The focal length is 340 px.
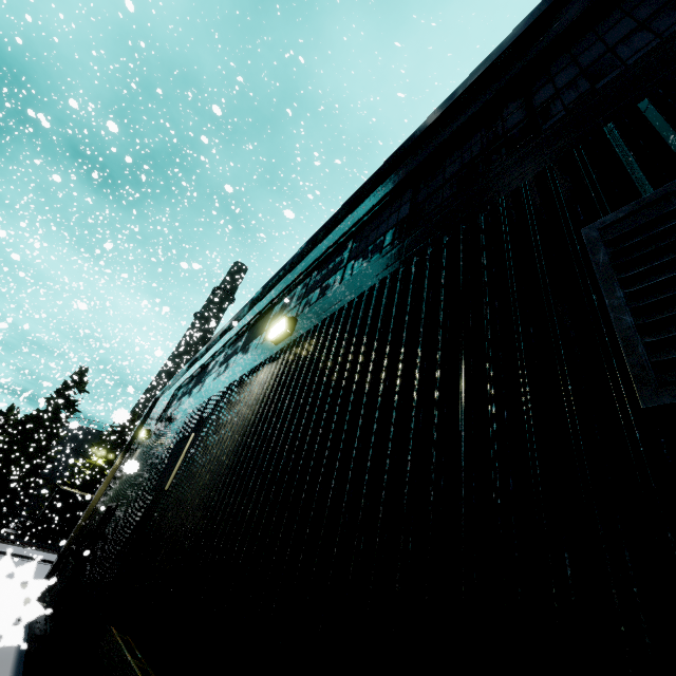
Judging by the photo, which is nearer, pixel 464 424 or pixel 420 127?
pixel 464 424

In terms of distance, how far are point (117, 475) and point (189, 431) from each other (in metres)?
8.04

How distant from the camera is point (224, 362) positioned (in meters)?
8.35

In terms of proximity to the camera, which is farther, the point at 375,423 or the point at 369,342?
the point at 369,342

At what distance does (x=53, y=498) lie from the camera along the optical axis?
33844 mm

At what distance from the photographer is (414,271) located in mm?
2908

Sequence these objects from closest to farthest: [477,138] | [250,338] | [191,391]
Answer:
[477,138]
[250,338]
[191,391]

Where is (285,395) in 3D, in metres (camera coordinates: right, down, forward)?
(-0.57, 0.63, 3.71)

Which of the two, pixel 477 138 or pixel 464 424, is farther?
pixel 477 138

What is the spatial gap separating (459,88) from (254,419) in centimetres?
477

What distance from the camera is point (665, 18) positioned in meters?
2.33

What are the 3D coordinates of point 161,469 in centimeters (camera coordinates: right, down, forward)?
(-357, 265, 682)

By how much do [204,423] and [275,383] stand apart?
2609 mm

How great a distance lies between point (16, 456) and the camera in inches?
1587

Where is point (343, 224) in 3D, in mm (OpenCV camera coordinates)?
(98, -1917, 5707)

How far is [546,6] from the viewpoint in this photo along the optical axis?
3408 mm

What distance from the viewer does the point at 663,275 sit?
130 centimetres

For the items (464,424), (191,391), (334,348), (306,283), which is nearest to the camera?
(464,424)

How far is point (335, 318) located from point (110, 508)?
33.0ft

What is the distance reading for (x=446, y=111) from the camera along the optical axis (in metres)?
4.29

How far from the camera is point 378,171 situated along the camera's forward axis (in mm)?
5148

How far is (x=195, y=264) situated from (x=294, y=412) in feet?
7.39

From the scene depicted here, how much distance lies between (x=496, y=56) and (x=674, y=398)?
14.3 ft
